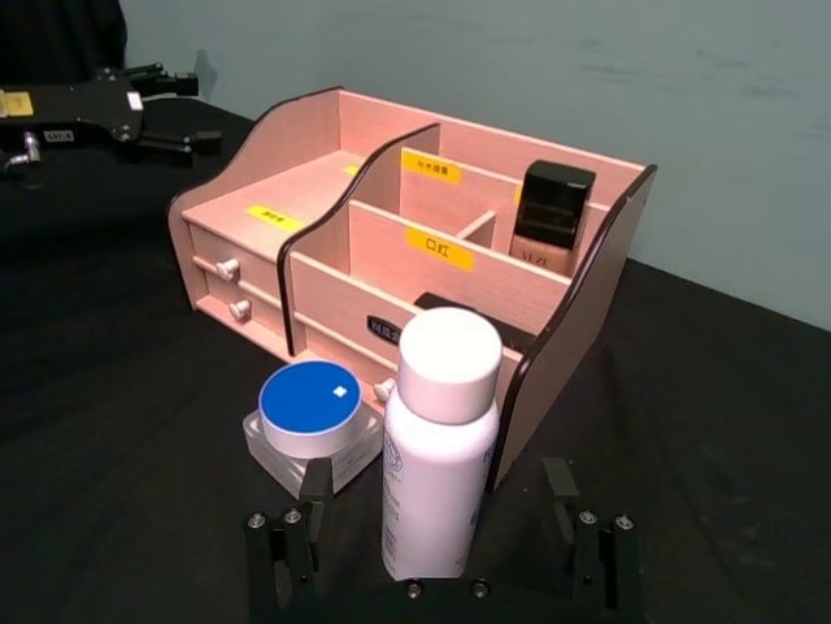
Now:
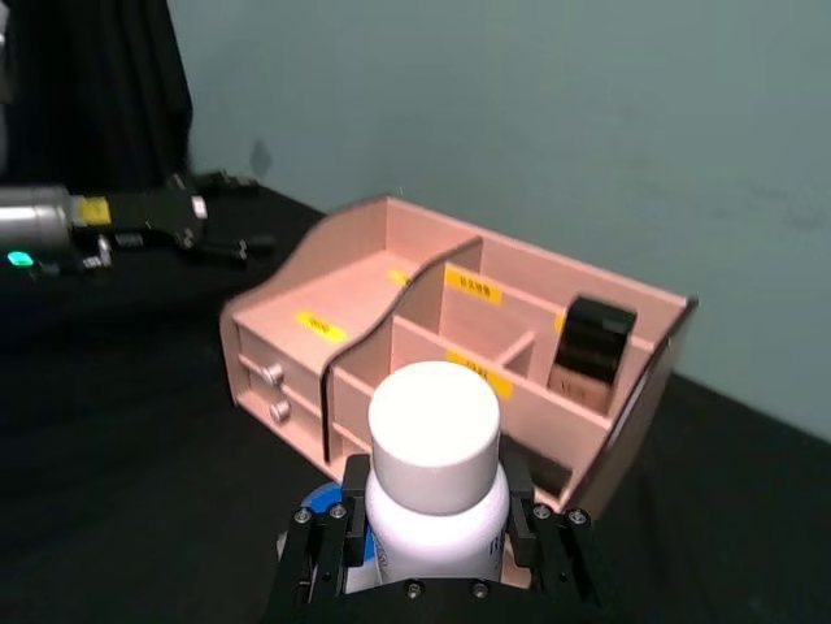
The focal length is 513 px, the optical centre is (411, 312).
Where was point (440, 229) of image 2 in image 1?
[396, 118]
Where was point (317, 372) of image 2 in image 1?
[273, 257]
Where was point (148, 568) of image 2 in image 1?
[114, 459]
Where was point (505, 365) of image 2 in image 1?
[466, 238]
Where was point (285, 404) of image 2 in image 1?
[245, 302]
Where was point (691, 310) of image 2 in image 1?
[650, 174]
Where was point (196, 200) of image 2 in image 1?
[131, 94]
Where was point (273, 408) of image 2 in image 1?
[233, 307]
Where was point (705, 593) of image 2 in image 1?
[663, 445]
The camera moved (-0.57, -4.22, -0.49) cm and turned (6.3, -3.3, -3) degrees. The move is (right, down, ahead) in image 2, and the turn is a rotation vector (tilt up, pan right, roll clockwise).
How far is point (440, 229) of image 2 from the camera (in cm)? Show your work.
Match in image 1: (396, 118)
Lens distortion: small
Without the rotation = (396, 118) rotated by (-6.3, 3.3, 3) degrees = (434, 180)
Shift in y = 180 − 229 = -49 px
Pixels from centre = 180 − 312 = -132 px
Depth = (focal length × move down − pixels from centre × move ahead) / shift = (513 × (-4.22) − (-132) × (-0.49)) / (-49) = (-2164.86 − 64.68) / (-49) = -2229.54 / (-49) = 45.5 cm
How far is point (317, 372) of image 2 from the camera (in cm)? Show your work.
Match in image 1: (273, 257)
Lens distortion: small
Without the rotation = (273, 257) rotated by (-6.3, 3.3, 3) degrees = (307, 308)
Shift in y = 308 − 372 = -64 px
Pixels from centre = 308 − 312 = -4 px
Depth = (focal length × move down − pixels from centre × move ahead) / shift = (513 × (-4.22) − (-4) × (-0.49)) / (-64) = (-2164.86 − 1.96) / (-64) = -2166.82 / (-64) = 33.9 cm
